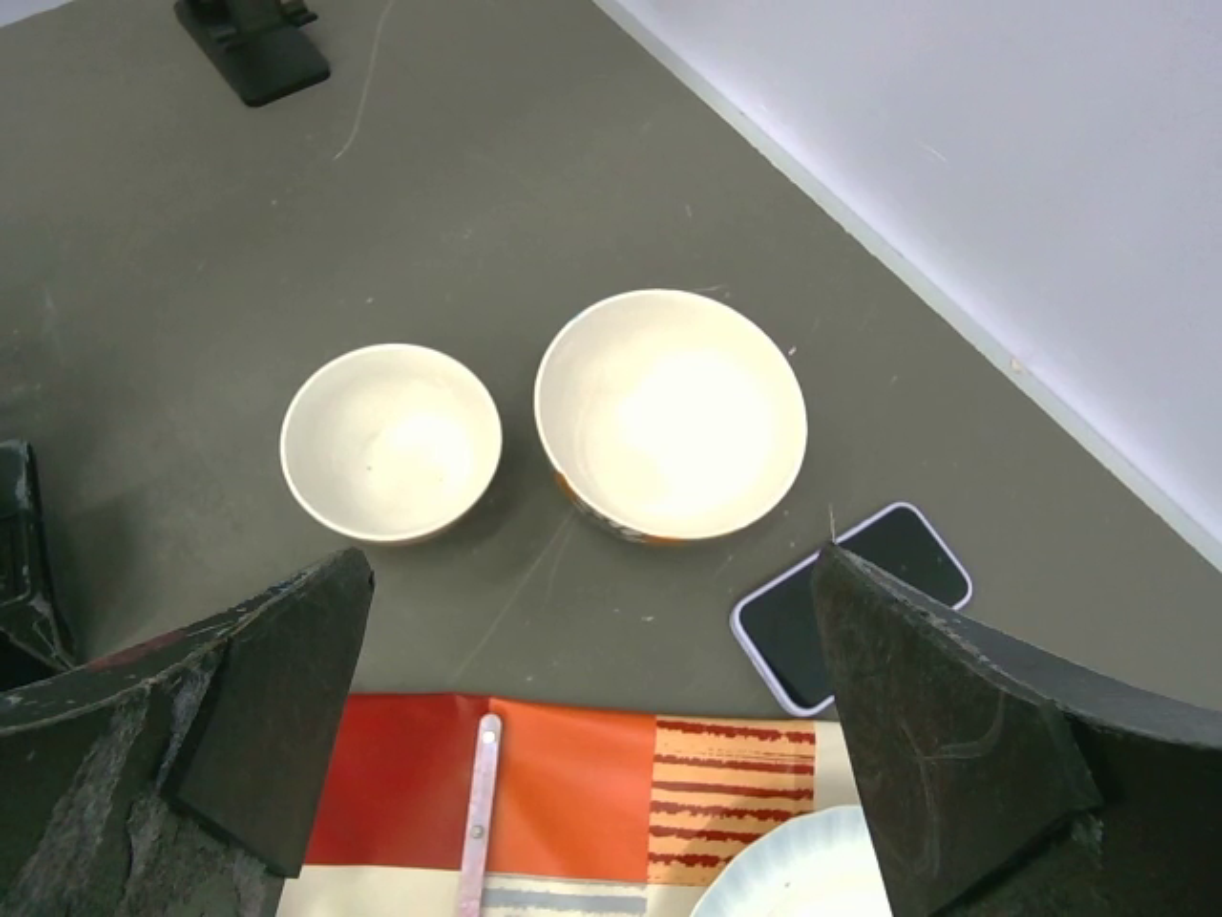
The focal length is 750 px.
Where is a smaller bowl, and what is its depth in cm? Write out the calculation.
Pixel: (392, 440)
Edge pixels: (315, 517), (465, 367)
Apparent size = sqrt((465 - 315)**2 + (517 - 367)**2) = 212 px
True size ~ 11.5 cm
Distance from the camera = focal length * true size / apparent size = 750 * 11.5 / 212 = 40.7 cm
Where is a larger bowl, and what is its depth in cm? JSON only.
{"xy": [669, 409], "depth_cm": 48.1}
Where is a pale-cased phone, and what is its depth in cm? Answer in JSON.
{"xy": [789, 633], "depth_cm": 44.3}
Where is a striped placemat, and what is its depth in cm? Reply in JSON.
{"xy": [575, 767], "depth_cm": 40.2}
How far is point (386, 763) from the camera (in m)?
0.39
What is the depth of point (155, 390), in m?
0.45
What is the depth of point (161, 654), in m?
0.09
